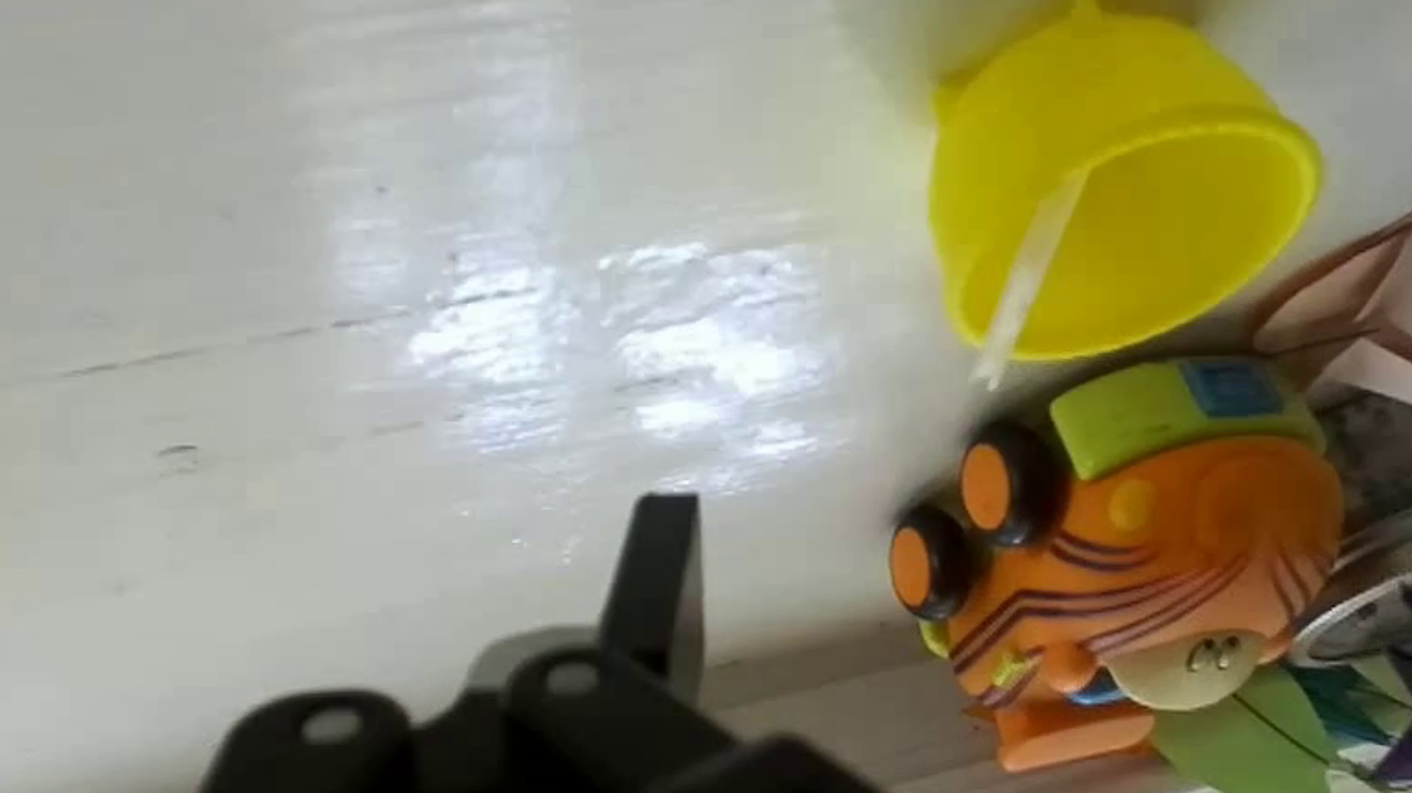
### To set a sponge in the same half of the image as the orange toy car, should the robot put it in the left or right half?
Right

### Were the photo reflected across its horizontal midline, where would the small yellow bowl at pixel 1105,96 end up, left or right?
Right

